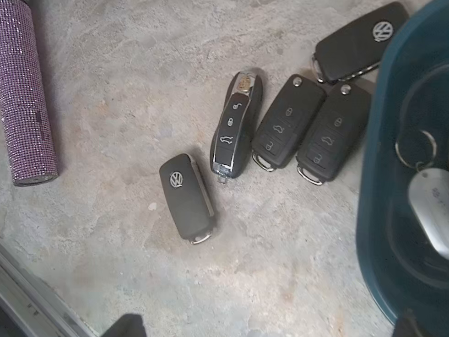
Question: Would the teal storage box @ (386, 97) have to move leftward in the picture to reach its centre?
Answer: Yes

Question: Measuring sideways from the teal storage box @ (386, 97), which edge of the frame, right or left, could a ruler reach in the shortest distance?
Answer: Right

